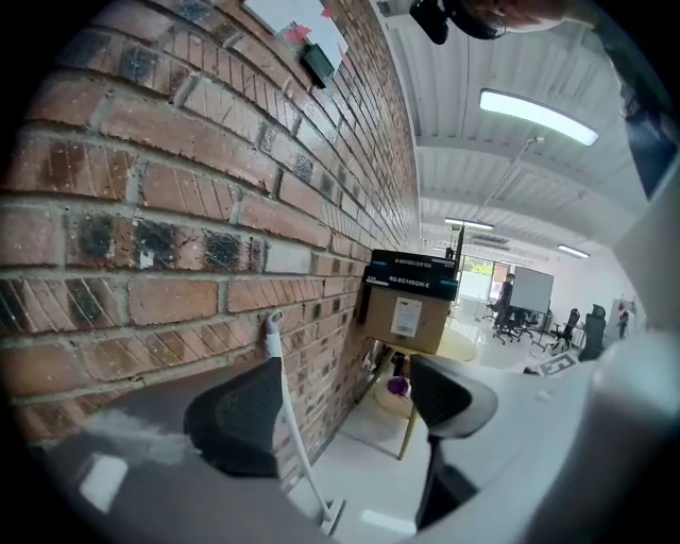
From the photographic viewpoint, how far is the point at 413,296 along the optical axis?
0.586 m

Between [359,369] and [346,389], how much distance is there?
0.535 feet

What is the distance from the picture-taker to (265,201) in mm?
213

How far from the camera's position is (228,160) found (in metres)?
0.149

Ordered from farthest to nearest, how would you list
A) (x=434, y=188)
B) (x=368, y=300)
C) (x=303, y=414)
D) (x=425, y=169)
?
(x=434, y=188)
(x=425, y=169)
(x=368, y=300)
(x=303, y=414)

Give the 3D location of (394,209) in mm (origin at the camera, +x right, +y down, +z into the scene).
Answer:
(326, -441, 979)

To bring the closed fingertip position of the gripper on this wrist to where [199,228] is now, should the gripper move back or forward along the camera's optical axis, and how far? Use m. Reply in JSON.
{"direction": "forward", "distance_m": 0.033}

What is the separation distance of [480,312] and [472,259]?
1831mm

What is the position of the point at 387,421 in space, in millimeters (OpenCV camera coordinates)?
(306, 1039, 906)

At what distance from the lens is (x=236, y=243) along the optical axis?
0.190m

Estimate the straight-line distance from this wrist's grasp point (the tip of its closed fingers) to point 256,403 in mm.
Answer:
72

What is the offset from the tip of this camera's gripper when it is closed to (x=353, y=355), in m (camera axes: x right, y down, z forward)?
(0.034, 0.334, 0.637)

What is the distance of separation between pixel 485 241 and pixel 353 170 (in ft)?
17.794

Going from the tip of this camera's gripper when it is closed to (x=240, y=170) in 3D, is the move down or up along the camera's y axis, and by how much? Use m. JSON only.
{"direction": "up", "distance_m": 0.194}

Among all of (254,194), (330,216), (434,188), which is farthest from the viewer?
(434,188)

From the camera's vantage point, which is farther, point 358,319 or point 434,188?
point 434,188

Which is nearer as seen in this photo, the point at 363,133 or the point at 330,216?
the point at 330,216

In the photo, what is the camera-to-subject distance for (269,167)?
20.2cm

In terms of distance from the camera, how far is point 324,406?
21.62 inches

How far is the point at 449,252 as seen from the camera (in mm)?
1809

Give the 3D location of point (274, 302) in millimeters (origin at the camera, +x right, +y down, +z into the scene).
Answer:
(-124, 45, 270)

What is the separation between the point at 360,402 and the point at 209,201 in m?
1.422

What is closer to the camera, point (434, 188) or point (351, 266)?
point (351, 266)

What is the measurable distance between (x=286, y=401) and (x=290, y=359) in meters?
0.096

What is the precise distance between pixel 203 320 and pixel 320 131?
39.9cm

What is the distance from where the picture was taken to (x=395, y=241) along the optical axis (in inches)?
46.13

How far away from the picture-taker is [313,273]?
36.1 cm
